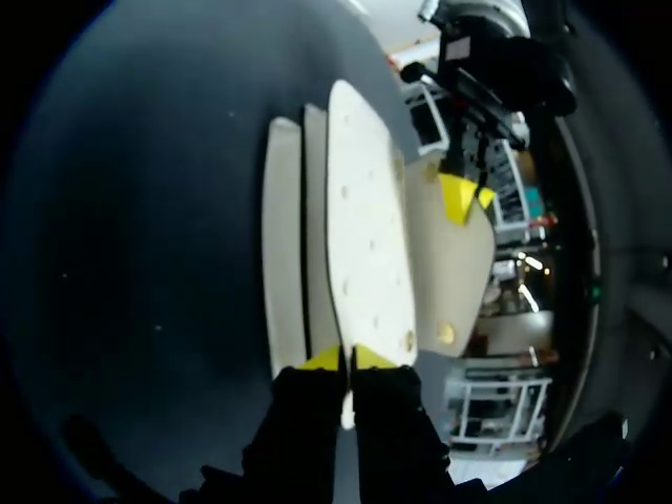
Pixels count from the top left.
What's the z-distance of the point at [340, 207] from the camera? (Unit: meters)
0.116 m, roughly.

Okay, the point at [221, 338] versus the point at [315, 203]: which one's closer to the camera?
The point at [221, 338] is closest.

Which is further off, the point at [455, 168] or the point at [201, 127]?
That would be the point at [455, 168].

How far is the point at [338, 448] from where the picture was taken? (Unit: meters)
Depth: 0.150 m.

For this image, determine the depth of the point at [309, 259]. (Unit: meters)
It's roughly 0.151 m from the lens.

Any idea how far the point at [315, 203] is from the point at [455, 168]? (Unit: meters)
0.108 m

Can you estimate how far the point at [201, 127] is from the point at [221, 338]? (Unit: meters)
0.121 m

